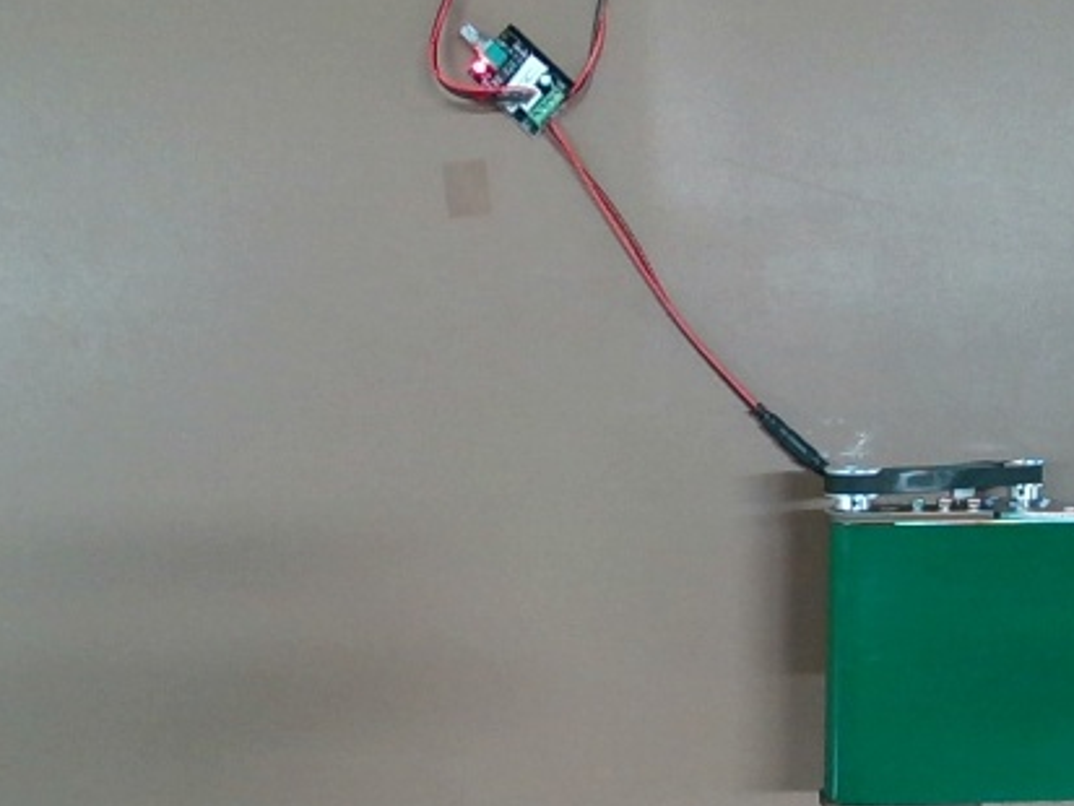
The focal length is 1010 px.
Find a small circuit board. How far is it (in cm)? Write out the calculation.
Position in the image: (513, 63)
Endpoints: (471, 27), (555, 112)
Apparent span = √((555 - 471)² + (112 - 27)²) = 120 px
Real span ≈ 6.4 cm
Depth = focal length × real span / apparent span = 1010 × 6.4 / 120 = 53.9 cm
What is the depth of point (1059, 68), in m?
0.538
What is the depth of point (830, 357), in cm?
56.0
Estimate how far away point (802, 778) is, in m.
0.592
